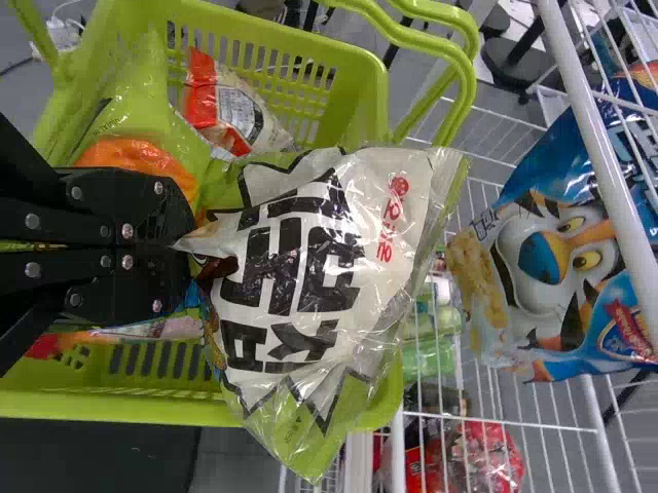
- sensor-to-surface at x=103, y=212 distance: 0.129 m.
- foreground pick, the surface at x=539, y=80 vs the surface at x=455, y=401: The surface at x=455, y=401.
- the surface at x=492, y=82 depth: 1.961 m.
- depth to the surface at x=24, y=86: 1.182 m.
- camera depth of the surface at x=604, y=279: 0.343 m.
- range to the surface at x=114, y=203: 0.133 m.
